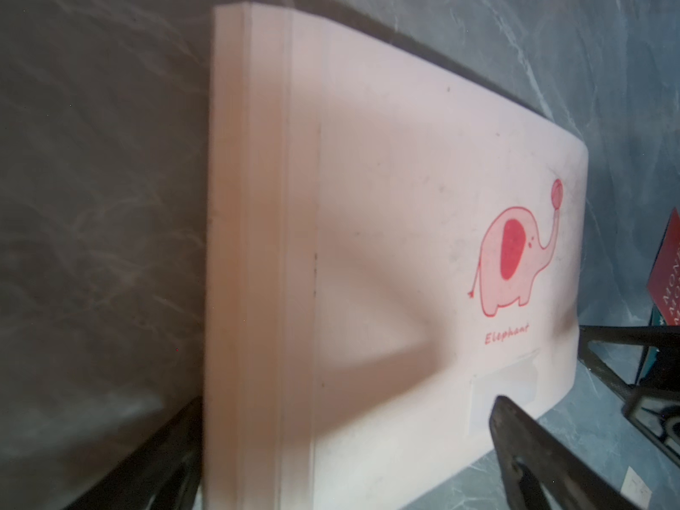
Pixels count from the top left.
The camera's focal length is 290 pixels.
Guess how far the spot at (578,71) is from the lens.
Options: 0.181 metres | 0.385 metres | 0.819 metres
0.181 metres

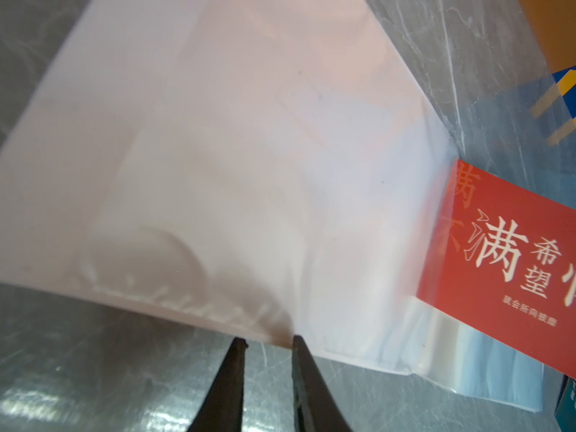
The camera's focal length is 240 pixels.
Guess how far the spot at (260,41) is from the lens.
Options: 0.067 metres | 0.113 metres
0.113 metres

